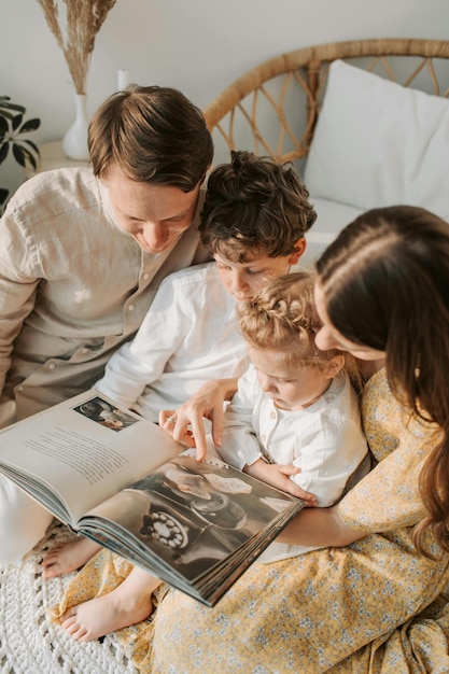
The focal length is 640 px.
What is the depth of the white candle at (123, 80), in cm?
173.6
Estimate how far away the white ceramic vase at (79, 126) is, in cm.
179.2
